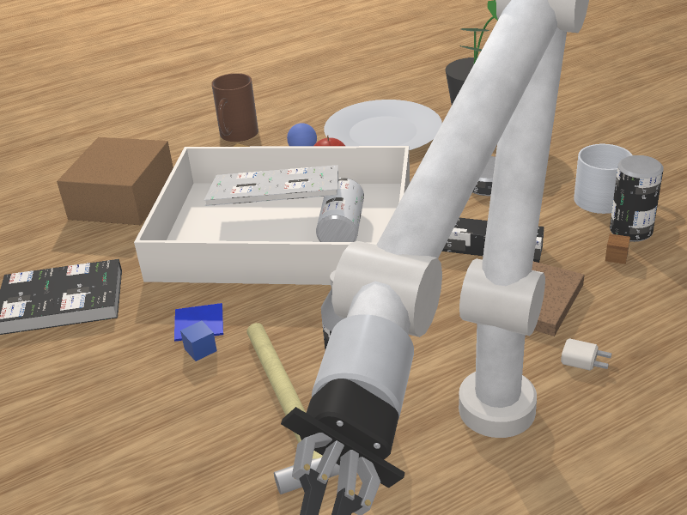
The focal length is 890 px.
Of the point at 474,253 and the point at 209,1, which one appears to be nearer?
the point at 474,253

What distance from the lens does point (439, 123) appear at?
1720 mm

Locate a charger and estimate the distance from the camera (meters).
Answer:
(583,354), 1.153 meters

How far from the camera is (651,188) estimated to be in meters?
1.328

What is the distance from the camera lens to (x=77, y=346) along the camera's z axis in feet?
4.159

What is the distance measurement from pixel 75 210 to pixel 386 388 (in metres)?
1.002

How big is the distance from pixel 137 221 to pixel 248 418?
0.523 meters

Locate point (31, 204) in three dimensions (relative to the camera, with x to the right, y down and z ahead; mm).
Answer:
(-563, -95, 1600)

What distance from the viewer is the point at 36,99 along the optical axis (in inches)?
77.75

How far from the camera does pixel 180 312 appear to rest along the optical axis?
4.300 ft

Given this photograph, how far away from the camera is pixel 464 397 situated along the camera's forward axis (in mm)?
1086

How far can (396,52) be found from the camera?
6.747 ft

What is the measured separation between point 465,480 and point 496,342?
16.5cm

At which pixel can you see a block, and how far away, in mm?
[198,341], 1211 mm

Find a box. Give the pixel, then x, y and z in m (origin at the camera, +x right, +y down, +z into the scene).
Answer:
(116, 180), at (-0.382, -0.129, 1.491)

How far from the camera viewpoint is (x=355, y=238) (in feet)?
4.578

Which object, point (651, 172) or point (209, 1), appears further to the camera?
point (209, 1)

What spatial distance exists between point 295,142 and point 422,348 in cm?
58.9

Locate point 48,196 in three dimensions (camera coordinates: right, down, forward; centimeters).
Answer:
(-53.8, -11.0, 161.9)

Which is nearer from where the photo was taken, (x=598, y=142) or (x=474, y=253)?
(x=474, y=253)
